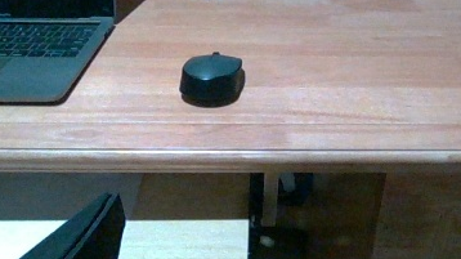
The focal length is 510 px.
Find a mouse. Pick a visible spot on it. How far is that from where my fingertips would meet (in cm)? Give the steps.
Where the fingertips would meet: at (317, 209), depth ≈ 10.0 cm
Mouse: at (213, 80), depth ≈ 48.7 cm
Forward = object depth − fingertip depth = 48.7 − 10.0 = 38.7 cm
Right of the fingertips ≈ -6.9 cm
Down from the fingertips ≈ -3.5 cm
Distance = √(forward² + right² + down²) = √(38.7² + (-6.9)² + (-3.5)²) = 39.5 cm
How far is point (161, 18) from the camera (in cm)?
68.8
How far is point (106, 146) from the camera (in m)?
0.433
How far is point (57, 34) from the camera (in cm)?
61.8
